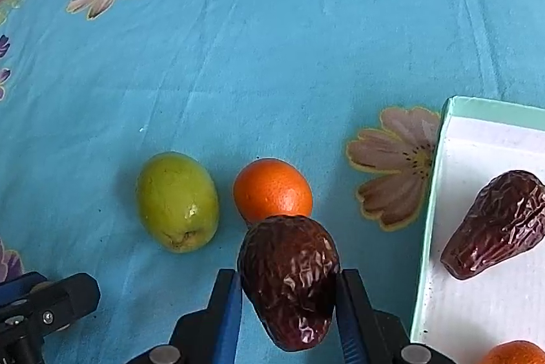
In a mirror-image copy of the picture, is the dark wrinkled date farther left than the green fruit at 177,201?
yes
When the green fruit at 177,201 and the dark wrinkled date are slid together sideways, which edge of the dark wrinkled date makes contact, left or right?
left
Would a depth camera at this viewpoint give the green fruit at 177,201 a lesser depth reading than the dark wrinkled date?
no
